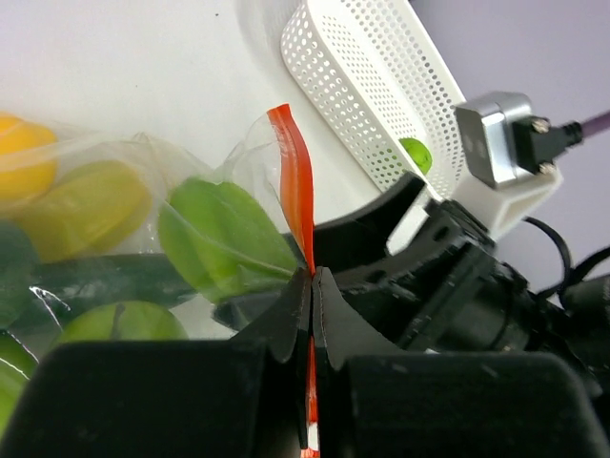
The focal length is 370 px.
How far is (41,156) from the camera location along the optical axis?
0.250 metres

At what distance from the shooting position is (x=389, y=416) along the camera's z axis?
3.0 centimetres

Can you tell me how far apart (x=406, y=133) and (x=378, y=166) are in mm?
163

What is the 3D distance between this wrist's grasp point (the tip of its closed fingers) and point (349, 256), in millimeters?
93

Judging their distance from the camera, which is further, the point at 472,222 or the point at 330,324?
the point at 472,222

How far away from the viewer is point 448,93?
604 millimetres

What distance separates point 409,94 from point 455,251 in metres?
0.537

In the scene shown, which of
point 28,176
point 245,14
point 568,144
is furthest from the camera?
point 245,14

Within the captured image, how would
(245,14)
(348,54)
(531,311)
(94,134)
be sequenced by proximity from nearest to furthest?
(531,311) → (94,134) → (245,14) → (348,54)

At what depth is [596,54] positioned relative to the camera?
57.6cm

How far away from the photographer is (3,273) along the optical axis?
0.215 meters

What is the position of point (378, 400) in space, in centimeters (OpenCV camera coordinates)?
(0.6, 1.4, 3.1)

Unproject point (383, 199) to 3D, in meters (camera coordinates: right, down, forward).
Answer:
(0.046, -0.019, 0.235)

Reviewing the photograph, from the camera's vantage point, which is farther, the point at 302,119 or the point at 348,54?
the point at 348,54

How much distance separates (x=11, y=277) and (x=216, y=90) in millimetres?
259

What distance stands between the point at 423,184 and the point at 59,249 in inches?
9.33

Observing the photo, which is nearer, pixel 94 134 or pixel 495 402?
pixel 495 402

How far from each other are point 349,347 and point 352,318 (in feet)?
0.063

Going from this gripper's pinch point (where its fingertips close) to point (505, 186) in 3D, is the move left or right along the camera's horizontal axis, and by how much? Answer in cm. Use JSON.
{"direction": "right", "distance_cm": 9.3}

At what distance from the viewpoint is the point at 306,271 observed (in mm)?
139

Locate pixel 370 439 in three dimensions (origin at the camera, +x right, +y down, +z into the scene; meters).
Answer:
(0.005, 0.017, 0.030)

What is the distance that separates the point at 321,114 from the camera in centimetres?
48.5

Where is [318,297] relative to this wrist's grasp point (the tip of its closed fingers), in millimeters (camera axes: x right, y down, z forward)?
(2, 1, -37)

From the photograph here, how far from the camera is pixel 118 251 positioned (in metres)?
0.265

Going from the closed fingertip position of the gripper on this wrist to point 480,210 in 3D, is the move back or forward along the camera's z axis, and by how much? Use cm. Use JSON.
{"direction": "forward", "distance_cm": 3.6}

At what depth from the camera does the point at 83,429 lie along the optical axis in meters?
0.030

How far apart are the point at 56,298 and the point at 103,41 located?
0.751 feet
